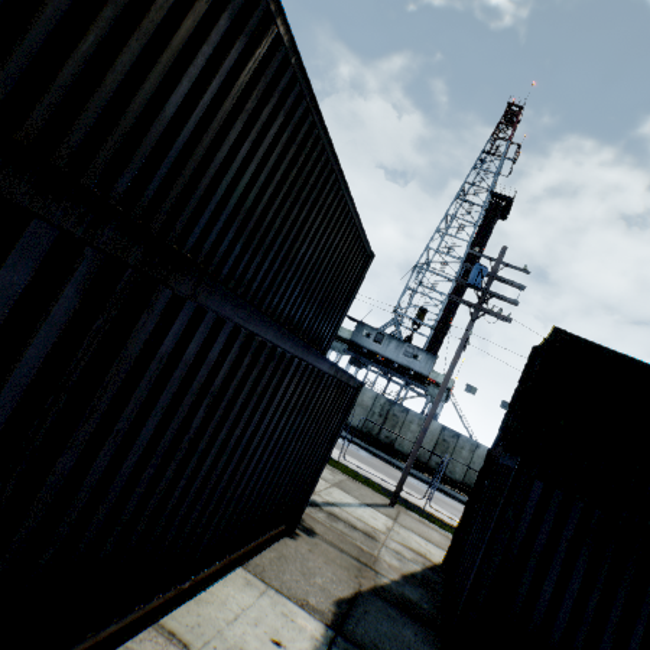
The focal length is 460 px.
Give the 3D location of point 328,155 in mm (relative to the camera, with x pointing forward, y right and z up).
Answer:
(7055, 69, 2680)

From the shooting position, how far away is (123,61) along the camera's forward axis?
11.3ft

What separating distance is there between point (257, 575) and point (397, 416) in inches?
1046

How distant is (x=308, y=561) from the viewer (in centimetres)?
789

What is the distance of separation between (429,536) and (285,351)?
1140 cm

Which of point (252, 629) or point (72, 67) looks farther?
point (252, 629)

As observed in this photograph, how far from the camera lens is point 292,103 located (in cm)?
566

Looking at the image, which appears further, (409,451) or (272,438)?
(409,451)

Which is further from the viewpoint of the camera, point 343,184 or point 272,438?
point 343,184

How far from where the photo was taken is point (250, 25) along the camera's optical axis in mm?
4419

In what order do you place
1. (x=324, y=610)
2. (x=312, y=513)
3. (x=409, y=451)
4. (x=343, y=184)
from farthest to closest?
1. (x=409, y=451)
2. (x=312, y=513)
3. (x=343, y=184)
4. (x=324, y=610)

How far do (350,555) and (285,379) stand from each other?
216 inches

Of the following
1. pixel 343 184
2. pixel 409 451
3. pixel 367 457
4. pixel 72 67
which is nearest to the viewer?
pixel 72 67

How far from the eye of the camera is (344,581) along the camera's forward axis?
7807mm

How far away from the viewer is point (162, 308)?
9.27ft

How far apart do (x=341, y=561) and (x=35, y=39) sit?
8.57 m

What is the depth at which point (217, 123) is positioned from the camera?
4626mm

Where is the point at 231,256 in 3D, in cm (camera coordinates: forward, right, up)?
(591, -118, 90)

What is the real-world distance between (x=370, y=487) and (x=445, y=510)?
17.3 ft

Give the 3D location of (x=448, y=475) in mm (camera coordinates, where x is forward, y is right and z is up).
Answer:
(30757, 8160, -9733)

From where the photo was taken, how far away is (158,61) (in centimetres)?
371

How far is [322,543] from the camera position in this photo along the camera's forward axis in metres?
9.01

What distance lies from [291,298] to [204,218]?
10.5ft
